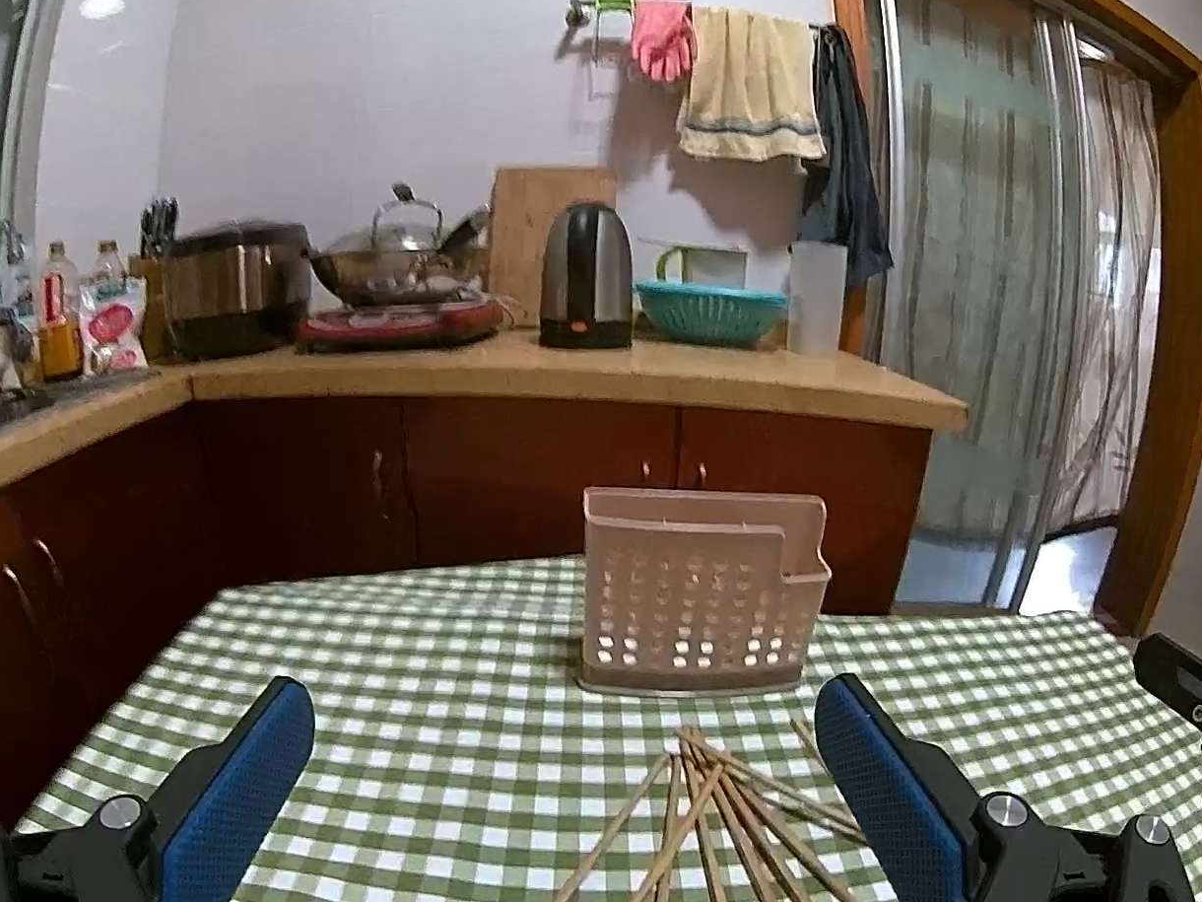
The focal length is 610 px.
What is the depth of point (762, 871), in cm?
29.1
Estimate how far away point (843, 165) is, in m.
1.001
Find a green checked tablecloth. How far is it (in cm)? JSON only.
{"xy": [390, 745], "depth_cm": 39.4}
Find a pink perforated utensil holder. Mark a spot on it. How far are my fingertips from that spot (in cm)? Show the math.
Where the fingertips would meet: at (564, 671), depth ≈ 13.1 cm
Pink perforated utensil holder: at (701, 597), depth ≈ 42.1 cm
Ahead = object depth - fingertip depth = 42.1 - 13.1 = 29.0 cm
Right of the fingertips ≈ 9.6 cm
Down from the fingertips ≈ 2.5 cm
Distance = sqrt(ahead^2 + right^2 + down^2) = sqrt(29.0^2 + 9.6^2 + 2.5^2) = 30.6 cm
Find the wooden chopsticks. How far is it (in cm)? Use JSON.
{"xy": [715, 883], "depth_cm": 28.6}
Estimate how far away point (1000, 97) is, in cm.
112.1
